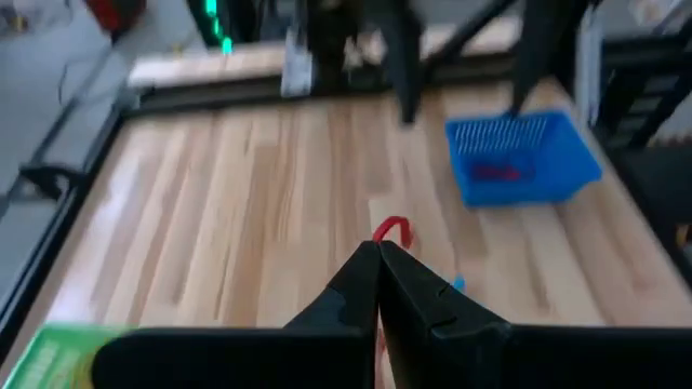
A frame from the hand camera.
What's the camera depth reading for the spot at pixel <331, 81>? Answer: Approximately 0.581 m.
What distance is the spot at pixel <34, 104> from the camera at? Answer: Approximately 2.226 m.
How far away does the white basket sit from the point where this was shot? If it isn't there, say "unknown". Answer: unknown
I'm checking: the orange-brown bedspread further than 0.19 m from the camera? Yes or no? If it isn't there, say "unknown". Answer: unknown
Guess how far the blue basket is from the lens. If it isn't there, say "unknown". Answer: Approximately 0.474 m.
